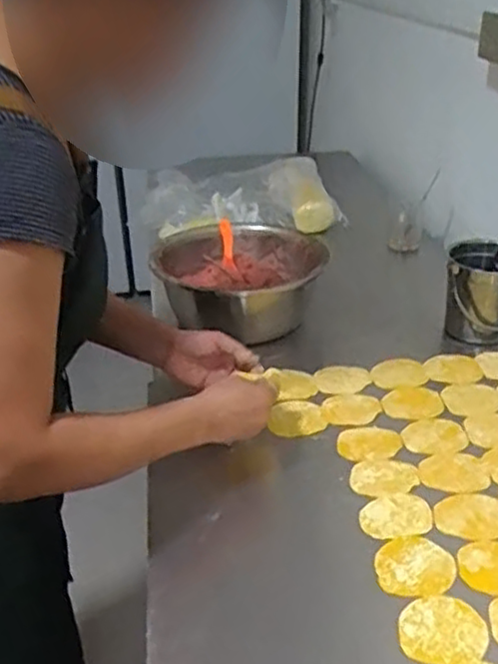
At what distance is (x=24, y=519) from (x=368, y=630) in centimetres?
38.5

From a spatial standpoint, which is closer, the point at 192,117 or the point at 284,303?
the point at 284,303

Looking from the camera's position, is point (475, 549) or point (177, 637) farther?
point (475, 549)

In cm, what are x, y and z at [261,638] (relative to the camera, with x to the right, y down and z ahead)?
(1.2, 28.8, 65.6)

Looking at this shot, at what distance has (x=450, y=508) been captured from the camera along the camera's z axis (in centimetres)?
78.7

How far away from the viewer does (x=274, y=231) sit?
122.8 centimetres

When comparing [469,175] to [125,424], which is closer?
[125,424]

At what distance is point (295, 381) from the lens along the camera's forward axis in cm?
101.0

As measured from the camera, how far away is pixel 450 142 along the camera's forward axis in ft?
4.293

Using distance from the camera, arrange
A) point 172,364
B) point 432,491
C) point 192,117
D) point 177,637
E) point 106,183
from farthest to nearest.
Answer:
point 106,183 > point 192,117 > point 172,364 > point 432,491 > point 177,637

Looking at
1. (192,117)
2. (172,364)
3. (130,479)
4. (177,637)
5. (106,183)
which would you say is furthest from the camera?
(106,183)

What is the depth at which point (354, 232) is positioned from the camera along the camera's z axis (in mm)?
1482

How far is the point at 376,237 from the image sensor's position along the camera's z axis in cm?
144.2

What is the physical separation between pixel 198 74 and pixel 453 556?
0.784 metres

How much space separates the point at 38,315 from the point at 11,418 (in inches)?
3.70

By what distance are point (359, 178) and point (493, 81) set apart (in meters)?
0.411

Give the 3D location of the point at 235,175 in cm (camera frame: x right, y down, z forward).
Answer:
(-3.2, -37.0, 169.9)

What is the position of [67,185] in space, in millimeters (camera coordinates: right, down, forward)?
(-173, -140, 692)

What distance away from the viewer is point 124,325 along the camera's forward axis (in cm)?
89.7

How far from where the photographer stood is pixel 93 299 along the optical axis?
2.468 ft

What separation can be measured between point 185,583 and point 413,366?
50.3cm

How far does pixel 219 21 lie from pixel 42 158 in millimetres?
492

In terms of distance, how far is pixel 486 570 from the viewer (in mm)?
710
